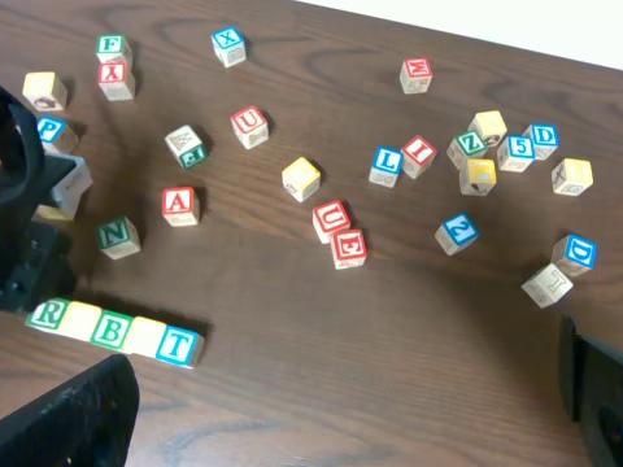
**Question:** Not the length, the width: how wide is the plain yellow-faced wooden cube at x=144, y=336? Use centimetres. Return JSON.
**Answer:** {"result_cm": 2.9}

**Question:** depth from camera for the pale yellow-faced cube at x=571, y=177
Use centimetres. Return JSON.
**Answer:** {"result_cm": 47.4}

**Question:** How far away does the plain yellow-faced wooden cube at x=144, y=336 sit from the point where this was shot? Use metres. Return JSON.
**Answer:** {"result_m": 0.373}

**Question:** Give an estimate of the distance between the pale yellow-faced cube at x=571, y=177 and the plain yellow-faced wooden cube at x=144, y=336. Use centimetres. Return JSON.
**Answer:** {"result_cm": 47.4}

